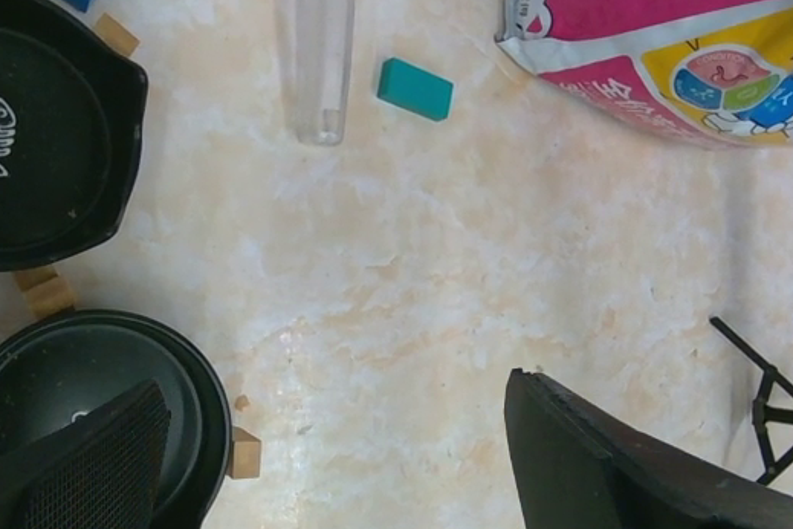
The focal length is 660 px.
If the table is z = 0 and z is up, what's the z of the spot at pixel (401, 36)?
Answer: 0 mm
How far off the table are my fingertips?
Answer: 247 mm
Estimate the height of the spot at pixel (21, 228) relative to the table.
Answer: 25 mm
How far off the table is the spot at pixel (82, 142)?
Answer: 25 mm
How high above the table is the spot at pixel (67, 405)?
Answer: 24 mm
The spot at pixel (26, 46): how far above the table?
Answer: 28 mm
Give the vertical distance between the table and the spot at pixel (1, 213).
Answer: 25 mm
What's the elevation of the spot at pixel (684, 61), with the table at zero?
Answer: 118 mm
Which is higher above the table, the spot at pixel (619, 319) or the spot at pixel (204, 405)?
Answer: the spot at pixel (204, 405)
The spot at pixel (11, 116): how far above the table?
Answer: 26 mm
